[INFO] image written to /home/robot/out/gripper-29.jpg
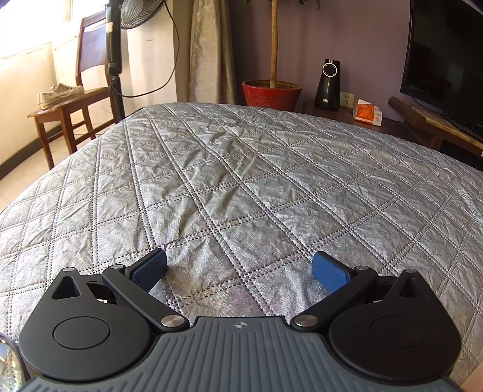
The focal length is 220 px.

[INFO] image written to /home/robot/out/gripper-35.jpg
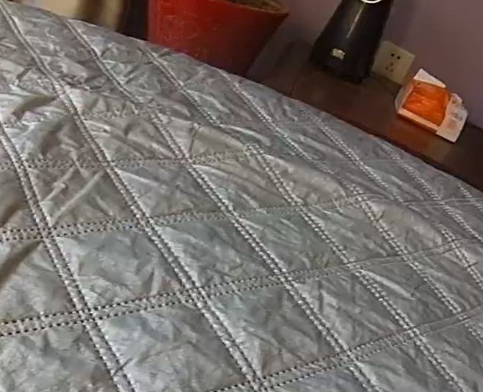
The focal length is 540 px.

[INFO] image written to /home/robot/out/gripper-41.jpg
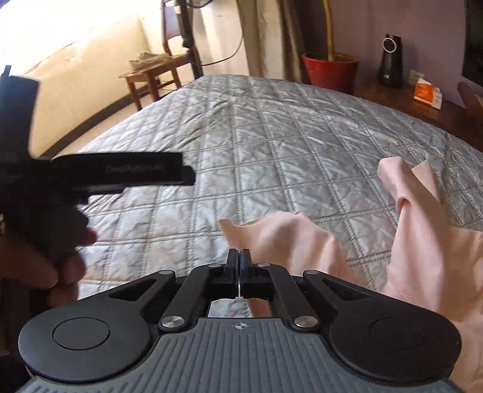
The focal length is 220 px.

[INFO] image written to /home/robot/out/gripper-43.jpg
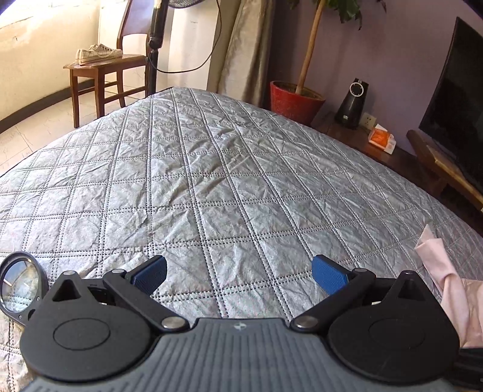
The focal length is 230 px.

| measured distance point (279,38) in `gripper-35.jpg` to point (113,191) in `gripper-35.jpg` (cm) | 101 |
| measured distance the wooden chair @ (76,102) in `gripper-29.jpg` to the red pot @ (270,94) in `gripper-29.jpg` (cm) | 82 |
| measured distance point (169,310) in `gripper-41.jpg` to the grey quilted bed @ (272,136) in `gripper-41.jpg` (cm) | 29 |
